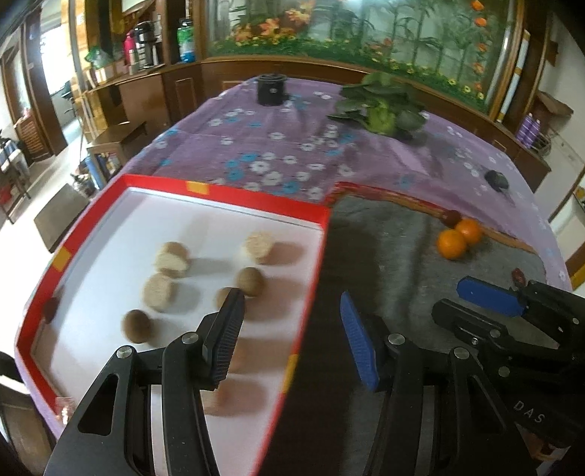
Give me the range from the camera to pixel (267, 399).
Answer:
Approximately 124 mm.
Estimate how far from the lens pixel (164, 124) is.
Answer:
That's 1193 mm.
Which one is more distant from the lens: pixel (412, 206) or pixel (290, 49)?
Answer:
Pixel (290, 49), it's more distant.
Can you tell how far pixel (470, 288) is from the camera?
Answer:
Around 130 mm.
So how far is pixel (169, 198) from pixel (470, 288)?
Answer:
302 mm
